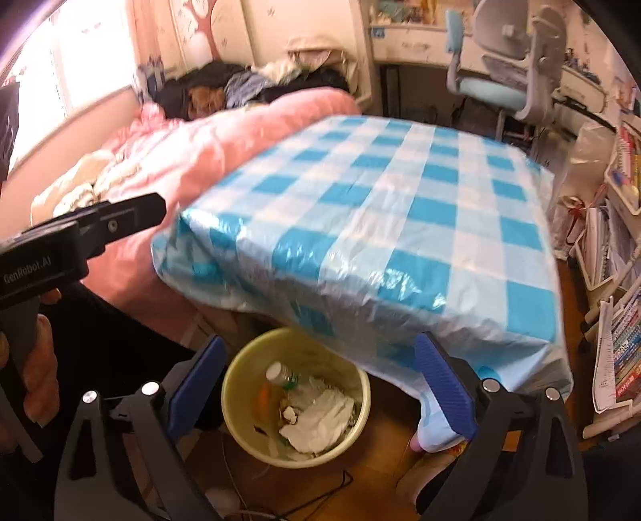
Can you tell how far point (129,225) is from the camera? 3.6 inches from the camera.
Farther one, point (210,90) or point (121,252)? Looks like point (210,90).
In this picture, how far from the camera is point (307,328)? It's about 13.0 inches away.
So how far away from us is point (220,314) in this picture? That's 17.2 inches.
